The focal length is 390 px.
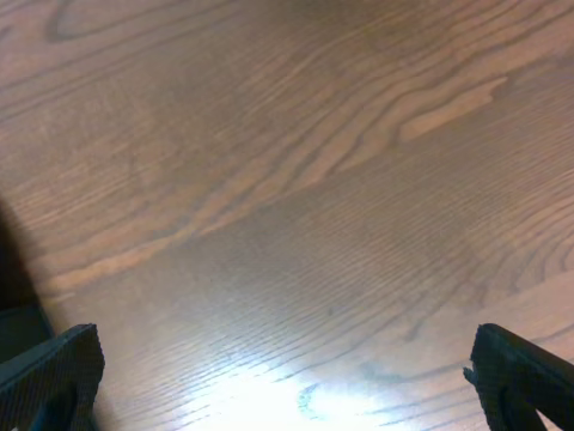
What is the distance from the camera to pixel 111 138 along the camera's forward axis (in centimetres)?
39.5

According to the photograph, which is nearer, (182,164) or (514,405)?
(514,405)

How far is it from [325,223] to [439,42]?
21.1 centimetres

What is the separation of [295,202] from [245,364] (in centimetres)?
16.8

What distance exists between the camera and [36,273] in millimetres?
397

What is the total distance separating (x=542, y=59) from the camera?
0.376 meters

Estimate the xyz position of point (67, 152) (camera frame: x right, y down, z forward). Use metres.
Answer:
(-0.227, -0.065, 0.397)

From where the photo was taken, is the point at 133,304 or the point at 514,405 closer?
the point at 514,405

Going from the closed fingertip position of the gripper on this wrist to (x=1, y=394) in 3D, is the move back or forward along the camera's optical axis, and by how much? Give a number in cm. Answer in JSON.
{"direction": "back", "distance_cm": 3.2}

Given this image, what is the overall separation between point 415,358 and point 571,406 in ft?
1.117

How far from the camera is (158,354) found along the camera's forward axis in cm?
39.0

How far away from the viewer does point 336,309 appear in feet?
1.256

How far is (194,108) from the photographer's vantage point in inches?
15.42

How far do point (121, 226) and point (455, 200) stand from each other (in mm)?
334

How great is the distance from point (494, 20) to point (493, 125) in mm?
103

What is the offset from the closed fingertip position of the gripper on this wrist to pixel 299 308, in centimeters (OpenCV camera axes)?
(1.3, 5.7, 29.0)

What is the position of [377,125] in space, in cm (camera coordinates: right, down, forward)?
(8.9, -8.9, 38.3)

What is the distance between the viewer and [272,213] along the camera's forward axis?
15.23 inches

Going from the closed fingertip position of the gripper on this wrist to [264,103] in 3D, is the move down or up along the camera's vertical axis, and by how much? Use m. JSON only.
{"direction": "up", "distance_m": 0.146}

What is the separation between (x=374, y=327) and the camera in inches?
15.00

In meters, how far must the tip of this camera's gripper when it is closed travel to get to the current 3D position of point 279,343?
0.304

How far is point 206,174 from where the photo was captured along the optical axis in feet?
1.281

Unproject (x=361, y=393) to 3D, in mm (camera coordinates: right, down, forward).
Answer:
(73, 174, 381)

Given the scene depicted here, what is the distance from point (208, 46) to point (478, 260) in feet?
1.124
